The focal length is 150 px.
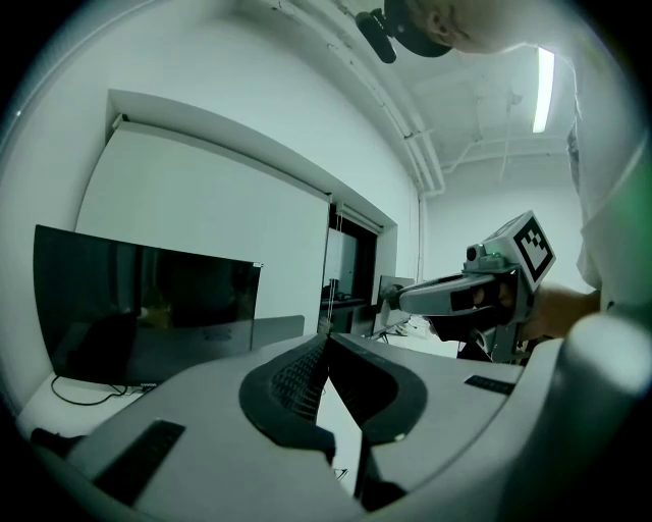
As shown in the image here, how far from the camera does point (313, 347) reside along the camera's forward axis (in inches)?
3.36

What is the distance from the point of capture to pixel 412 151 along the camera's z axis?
1.586 m

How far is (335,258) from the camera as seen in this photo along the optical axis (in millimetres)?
1381

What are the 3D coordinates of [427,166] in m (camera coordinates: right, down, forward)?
(1.478, -1.397, 1.841)

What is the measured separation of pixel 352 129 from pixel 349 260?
1236 mm

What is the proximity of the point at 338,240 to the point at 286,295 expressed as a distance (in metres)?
0.743

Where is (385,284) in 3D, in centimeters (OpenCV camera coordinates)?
(36.2, 15.3, 92.4)

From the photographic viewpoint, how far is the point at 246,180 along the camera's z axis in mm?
665

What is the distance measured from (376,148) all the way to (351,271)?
1.331 metres

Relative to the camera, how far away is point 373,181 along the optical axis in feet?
4.073

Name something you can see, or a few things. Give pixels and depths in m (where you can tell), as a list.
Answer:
- large white panel (203,236): 0.552 m
- strip light (546,88)

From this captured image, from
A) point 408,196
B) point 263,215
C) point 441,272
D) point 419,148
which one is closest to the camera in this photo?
point 263,215

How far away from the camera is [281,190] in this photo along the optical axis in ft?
2.647

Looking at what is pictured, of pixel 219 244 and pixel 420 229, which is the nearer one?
pixel 219 244

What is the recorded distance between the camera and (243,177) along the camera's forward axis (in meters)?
0.656

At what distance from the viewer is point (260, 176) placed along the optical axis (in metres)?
0.716

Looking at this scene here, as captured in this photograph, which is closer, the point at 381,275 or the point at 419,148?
the point at 381,275

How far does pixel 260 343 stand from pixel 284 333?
10.8 centimetres
